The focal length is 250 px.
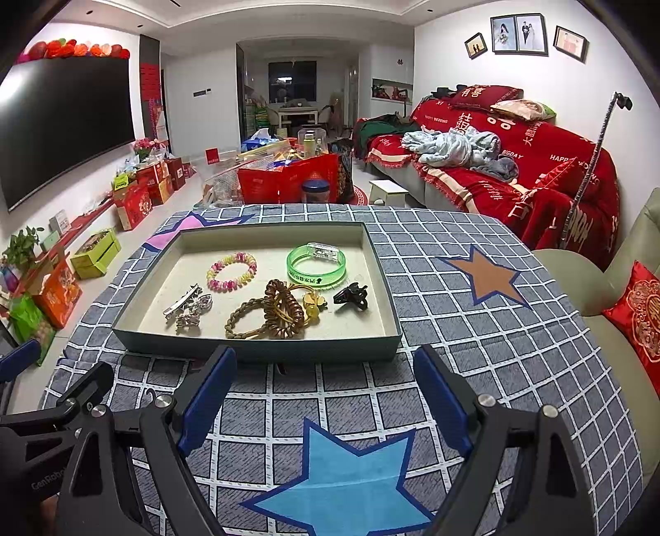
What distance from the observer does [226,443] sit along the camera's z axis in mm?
158

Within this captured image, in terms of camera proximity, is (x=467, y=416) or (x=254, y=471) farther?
(x=254, y=471)

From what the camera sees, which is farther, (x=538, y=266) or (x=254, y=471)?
(x=538, y=266)

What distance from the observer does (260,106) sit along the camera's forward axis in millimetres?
4594

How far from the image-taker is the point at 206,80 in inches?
122.80

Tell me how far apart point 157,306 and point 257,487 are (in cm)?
24.2

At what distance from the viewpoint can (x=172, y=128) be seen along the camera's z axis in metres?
3.45

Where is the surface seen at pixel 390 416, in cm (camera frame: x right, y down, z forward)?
(5.5, 10.8, 17.9)

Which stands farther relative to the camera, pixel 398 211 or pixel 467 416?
pixel 398 211

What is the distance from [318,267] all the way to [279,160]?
85.2cm

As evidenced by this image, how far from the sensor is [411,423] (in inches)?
6.80

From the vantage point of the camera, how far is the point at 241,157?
908 millimetres

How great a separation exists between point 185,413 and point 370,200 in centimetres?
196.7

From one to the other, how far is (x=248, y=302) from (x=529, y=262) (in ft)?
1.56

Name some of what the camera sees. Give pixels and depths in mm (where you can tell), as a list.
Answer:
- coiled hair tie [284,309]
- shallow tray [255,351]: 206 mm

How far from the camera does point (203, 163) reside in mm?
814

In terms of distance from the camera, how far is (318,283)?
292 mm

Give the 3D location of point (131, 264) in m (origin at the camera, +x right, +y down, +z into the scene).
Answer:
(-0.324, -0.029, 0.340)
